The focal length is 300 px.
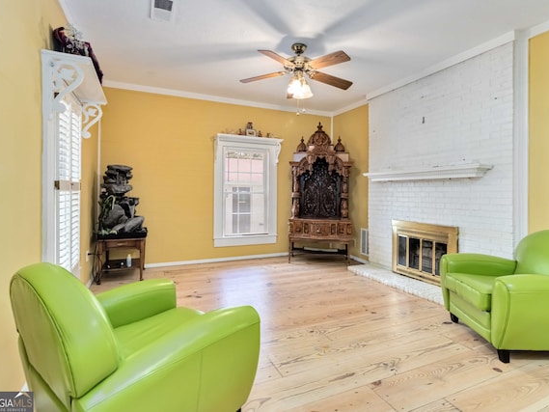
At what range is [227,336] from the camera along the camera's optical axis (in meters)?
1.26

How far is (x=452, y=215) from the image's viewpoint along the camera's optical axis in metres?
3.50

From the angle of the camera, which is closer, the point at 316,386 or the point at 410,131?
the point at 316,386

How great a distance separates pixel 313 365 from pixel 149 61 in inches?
145

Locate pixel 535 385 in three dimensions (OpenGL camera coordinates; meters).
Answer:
(1.59, -1.10, -1.78)

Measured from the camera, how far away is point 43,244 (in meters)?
1.90

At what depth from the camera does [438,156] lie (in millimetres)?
3665

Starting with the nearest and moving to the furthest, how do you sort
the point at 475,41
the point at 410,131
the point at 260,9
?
the point at 260,9, the point at 475,41, the point at 410,131

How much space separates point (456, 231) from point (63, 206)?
12.9 feet

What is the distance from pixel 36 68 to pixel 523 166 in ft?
13.3

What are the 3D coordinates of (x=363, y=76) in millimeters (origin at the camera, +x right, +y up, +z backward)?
(1208, 1755, -4006)

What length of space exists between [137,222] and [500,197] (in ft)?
13.8

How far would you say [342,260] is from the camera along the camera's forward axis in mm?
5198

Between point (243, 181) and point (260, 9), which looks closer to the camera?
point (260, 9)

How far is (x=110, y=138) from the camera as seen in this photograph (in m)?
4.34

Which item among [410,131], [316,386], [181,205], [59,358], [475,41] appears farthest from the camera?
[181,205]

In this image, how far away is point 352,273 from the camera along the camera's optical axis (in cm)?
438

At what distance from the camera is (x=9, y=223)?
4.79ft

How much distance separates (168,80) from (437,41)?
11.1 ft

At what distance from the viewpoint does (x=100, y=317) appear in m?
1.00

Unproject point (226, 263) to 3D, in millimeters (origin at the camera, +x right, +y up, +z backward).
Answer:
(-790, -953, -4901)

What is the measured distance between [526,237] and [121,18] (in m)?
4.12

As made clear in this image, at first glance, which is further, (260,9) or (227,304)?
(227,304)
